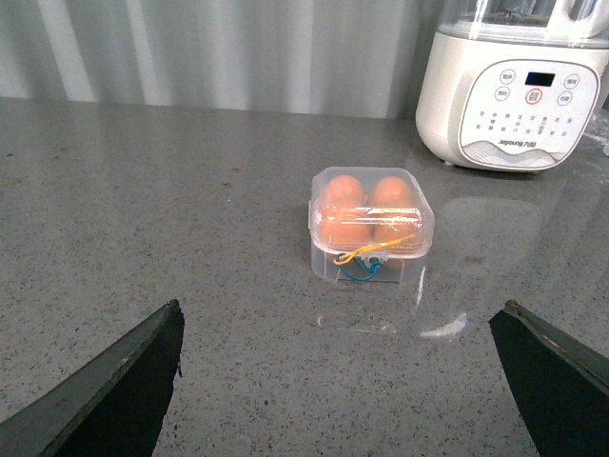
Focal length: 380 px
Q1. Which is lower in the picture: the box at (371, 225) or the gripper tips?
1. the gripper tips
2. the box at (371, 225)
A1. 1. the gripper tips

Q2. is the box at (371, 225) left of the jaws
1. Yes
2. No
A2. 2. No

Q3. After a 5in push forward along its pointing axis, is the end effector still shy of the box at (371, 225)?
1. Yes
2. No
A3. 1. Yes

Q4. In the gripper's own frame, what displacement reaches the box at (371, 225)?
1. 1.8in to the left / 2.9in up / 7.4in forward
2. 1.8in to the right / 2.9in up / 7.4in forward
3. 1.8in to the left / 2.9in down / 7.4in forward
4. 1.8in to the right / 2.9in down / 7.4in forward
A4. 4. 1.8in to the right / 2.9in down / 7.4in forward

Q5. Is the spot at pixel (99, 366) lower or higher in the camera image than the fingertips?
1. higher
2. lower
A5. 2. lower

